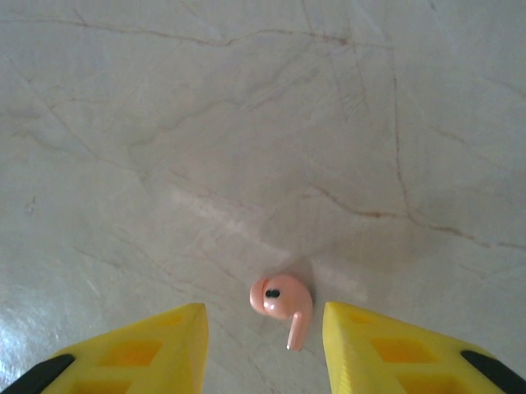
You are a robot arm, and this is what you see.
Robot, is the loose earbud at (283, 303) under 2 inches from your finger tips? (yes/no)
Yes.
